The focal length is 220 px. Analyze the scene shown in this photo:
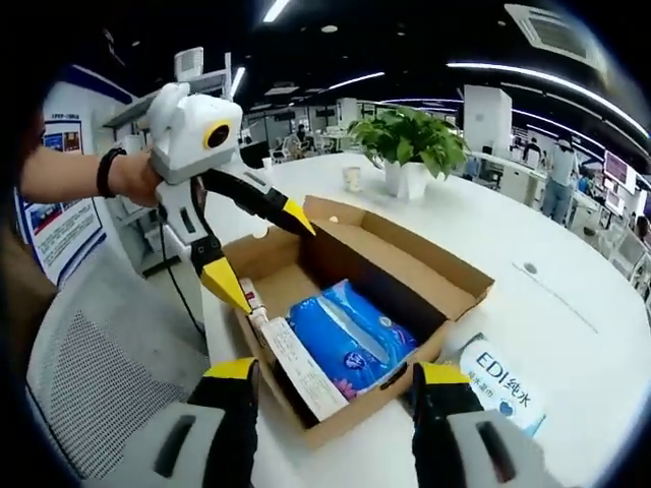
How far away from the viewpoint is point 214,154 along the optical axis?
0.147 meters

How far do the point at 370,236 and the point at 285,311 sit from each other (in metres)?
0.213

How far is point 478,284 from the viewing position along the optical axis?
270 mm

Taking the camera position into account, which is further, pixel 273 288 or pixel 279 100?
pixel 279 100

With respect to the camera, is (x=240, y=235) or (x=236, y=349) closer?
(x=236, y=349)

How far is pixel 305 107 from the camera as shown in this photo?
5.020 meters

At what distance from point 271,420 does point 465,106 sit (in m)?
5.983

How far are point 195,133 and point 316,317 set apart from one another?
0.205 m

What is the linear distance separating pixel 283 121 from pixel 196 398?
21.534 ft

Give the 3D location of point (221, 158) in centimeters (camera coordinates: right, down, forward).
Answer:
(-10.6, -9.8, 16.3)

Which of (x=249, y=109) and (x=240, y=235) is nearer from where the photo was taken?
(x=240, y=235)

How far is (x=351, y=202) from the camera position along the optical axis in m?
0.639

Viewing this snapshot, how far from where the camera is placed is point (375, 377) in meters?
0.165

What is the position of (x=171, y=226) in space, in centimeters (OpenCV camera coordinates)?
(-12.4, -2.8, 12.7)

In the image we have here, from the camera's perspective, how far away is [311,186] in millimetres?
825

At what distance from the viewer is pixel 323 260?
1.075 ft

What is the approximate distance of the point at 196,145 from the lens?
12.1cm
